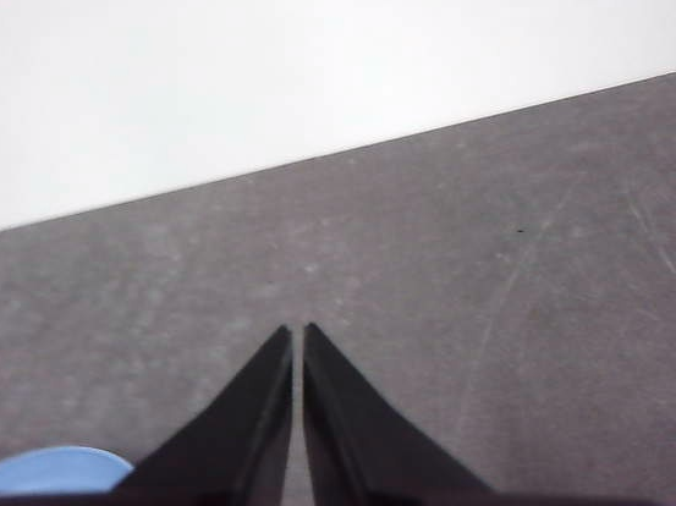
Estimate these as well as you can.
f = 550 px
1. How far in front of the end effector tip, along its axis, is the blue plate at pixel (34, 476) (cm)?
16.0 cm along the approach axis.
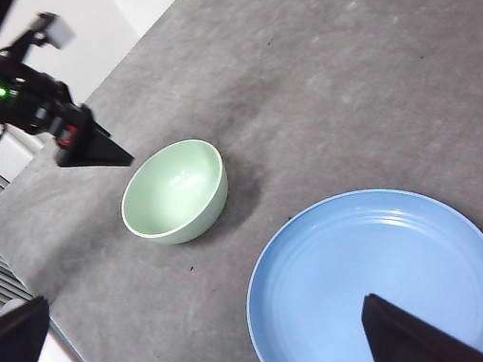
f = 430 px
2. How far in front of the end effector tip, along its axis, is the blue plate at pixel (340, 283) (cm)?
21.9 cm along the approach axis.
